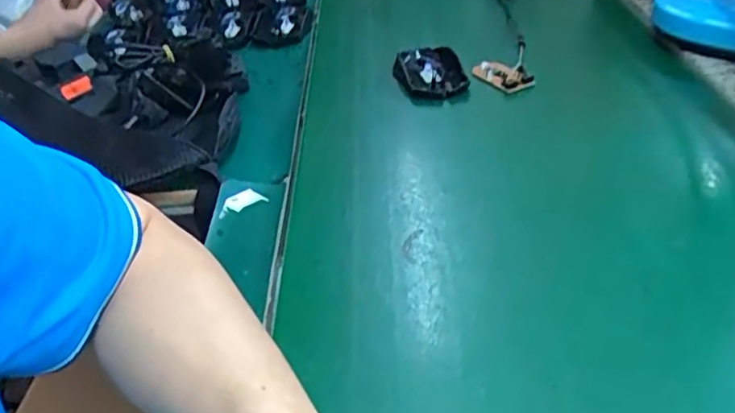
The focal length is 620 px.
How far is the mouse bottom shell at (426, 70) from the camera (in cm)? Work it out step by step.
Edge pixels: (392, 73), (465, 74)
Actual span ~ 7.8 cm
Span in the image = sqrt((465 - 392)**2 + (74 - 73)**2) = 73 px
Depth = focal length * actual span / span in the image = 620 * 7.8 / 73 = 66.2 cm
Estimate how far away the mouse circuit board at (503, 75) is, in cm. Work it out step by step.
Edge pixels: (471, 72), (535, 83)
Actual span ~ 6.7 cm
Span in the image = sqrt((535 - 471)**2 + (83 - 72)**2) = 65 px
Depth = focal length * actual span / span in the image = 620 * 6.7 / 65 = 63.9 cm
